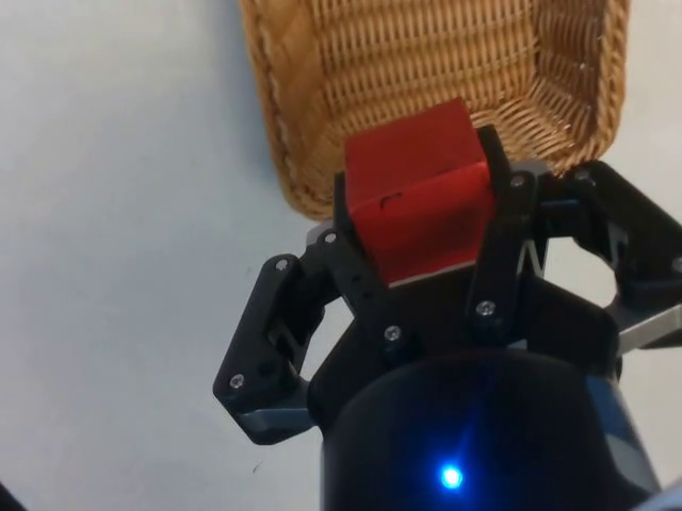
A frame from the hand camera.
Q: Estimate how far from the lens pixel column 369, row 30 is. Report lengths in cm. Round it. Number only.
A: 37
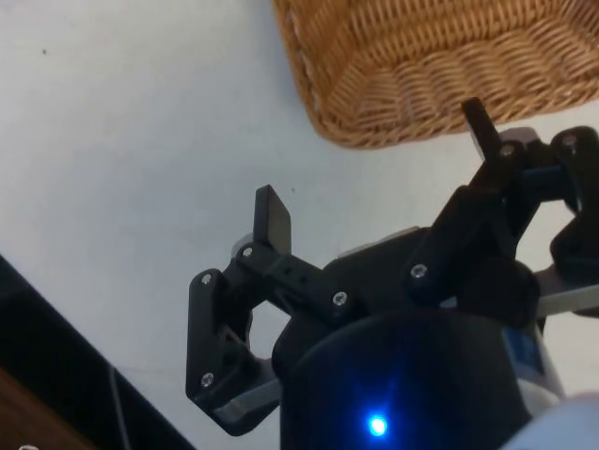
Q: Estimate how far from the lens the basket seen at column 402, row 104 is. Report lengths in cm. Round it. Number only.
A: 36
